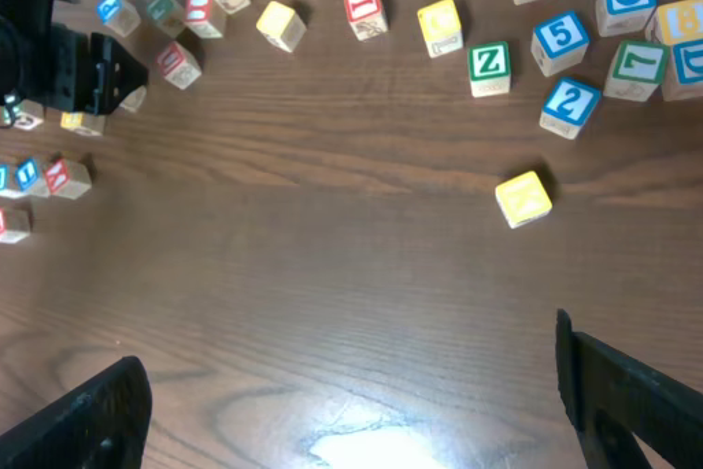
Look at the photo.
Suppose the plain yellow cube near (522, 195) leans over sideways onto the red-lettered block near (67, 178). Which side of the plain yellow cube near (522, 195) should be propped, left or right, camera's view? Answer: left
If the red-lettered block near (67, 178) drifted to the right in the image, would it gain clearance from the plain yellow cube near (522, 195)? Answer: no
